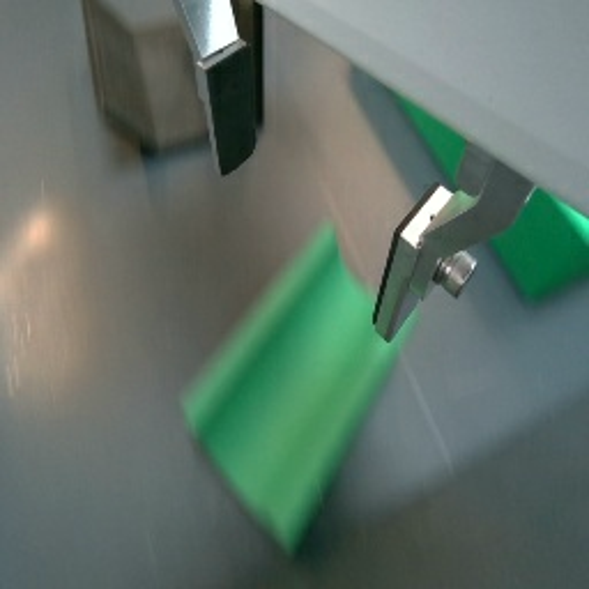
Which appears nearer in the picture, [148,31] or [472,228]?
[472,228]

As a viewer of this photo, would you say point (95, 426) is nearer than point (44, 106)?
Yes

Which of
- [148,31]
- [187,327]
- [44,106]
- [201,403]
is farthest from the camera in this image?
[148,31]

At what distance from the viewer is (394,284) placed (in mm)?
127

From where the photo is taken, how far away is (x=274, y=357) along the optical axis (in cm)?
17.1

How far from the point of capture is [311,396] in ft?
0.551

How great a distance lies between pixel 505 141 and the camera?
63mm

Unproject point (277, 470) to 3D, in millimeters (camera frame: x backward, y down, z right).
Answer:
(-153, 56, -5)

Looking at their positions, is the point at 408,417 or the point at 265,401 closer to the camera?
the point at 265,401

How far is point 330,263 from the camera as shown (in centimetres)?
18.9

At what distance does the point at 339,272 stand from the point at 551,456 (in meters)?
0.116

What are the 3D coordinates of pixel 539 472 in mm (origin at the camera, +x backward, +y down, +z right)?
(-153, 58, 109)

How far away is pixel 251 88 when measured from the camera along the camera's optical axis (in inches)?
6.19

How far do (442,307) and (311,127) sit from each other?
0.138 m

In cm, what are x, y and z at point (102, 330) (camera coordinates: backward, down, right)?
(-19.7, 1.5, -10.2)

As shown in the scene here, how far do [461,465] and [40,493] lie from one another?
19.6 centimetres

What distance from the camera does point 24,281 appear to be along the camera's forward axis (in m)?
0.206

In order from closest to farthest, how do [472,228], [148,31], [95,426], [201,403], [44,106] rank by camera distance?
[472,228]
[201,403]
[95,426]
[44,106]
[148,31]

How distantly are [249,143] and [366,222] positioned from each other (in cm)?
10.0

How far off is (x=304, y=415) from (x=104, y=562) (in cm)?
9.9

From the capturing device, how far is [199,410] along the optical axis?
14.7 centimetres

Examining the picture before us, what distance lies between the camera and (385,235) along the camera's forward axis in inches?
9.23
